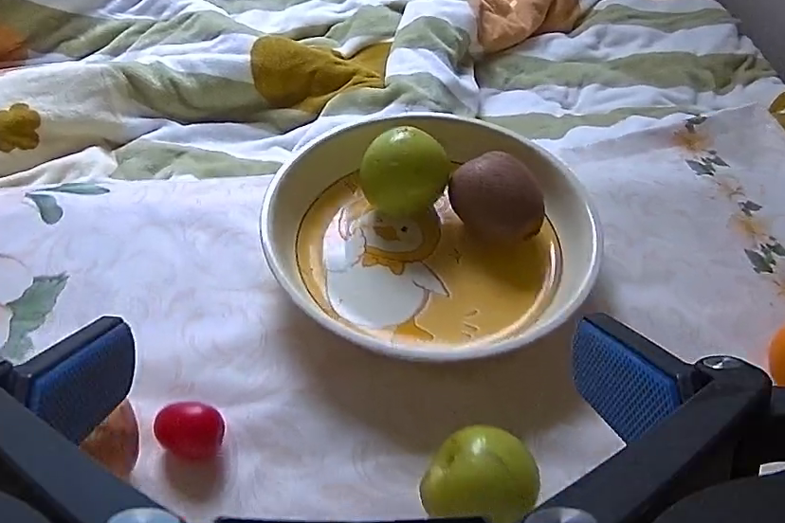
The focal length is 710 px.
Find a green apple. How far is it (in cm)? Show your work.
Pixel: (402, 173)
Endpoints: (388, 215), (420, 129)
Size in the image = sqrt((420 - 388)^2 + (215 - 129)^2) = 92 px
Real size ≈ 5.4 cm
Distance = focal length * real size / size in the image = 710 * 5.4 / 92 = 41.7 cm
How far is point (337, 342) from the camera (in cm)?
36.7
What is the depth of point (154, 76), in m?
0.812
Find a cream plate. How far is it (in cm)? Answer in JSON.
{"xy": [412, 289], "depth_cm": 39.0}
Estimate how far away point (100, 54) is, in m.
0.882
